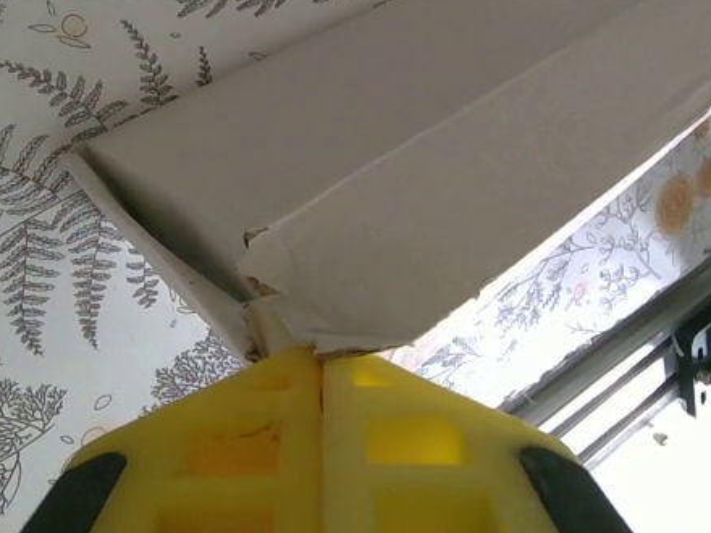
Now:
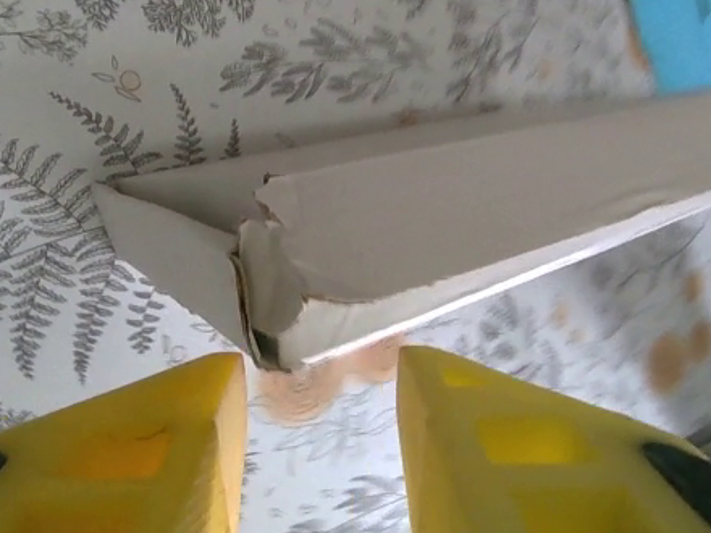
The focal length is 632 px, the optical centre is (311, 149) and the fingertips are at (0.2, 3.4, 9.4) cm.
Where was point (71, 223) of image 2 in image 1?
[45, 195]
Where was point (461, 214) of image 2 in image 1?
[475, 197]
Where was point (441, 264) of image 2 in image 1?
[467, 272]
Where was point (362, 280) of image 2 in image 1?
[385, 320]
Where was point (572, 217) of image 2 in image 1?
[602, 164]
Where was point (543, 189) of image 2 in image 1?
[566, 139]
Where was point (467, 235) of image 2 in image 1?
[485, 223]
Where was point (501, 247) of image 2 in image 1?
[524, 230]
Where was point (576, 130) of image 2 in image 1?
[597, 47]
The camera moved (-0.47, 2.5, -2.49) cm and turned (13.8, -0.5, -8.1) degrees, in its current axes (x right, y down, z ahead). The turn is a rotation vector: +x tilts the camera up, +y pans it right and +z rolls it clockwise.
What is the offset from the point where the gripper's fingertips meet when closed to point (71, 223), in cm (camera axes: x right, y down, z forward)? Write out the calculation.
Match in image 1: (45, 195)
Lens distortion: small
Without the rotation = (45, 195) rotated by (-13.8, 0.5, 8.1) degrees = (26, 313)
Disparity in y = 313 - 223 = 90 px
Pixels from centre = 313 - 149 = 164 px
Depth = (focal length * move down - pixels from centre * move ahead) / disparity = (632 * 2.5 - 164 * (-2.49)) / 90 = (1580 - (-408.36)) / 90 = 1988.36 / 90 = 22.1 cm
Right of the camera = (x - centre x) * depth / focal length = (71 - 311) * 22.1 / 632 = -8.4 cm
Down from the camera = (y - centre y) * depth / focal length = (223 - 149) * 22.1 / 632 = 2.6 cm
Offset = (right, down, depth) - fingertips = (-8.4, 2.6, 22.1) - (0.2, 3.4, 9.4) = (-8.6, -0.8, 12.7) cm
If I closed now, would that point be between the fingertips? no
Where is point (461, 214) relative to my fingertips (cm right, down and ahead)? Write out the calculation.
Match in image 1: (475, 197)
Lens distortion: small
Without the rotation = (475, 197) rotated by (-13.8, 0.5, 8.1) degrees = (470, 381)
Disparity in y = 381 - 214 = 167 px
Pixels from centre = 381 - 149 = 232 px
Depth = (focal length * move down - pixels from centre * move ahead) / disparity = (632 * 2.5 - 232 * (-2.49)) / 167 = (1580 - (-577.68)) / 167 = 2157.68 / 167 = 12.9 cm
Right of the camera = (x - centre x) * depth / focal length = (461 - 311) * 12.9 / 632 = 3.1 cm
Down from the camera = (y - centre y) * depth / focal length = (214 - 149) * 12.9 / 632 = 1.3 cm
Offset = (right, down, depth) - fingertips = (3.1, 1.3, 12.9) - (0.2, 3.4, 9.4) = (2.9, -2.1, 3.5) cm
If I closed now, would that point be between the fingertips? no
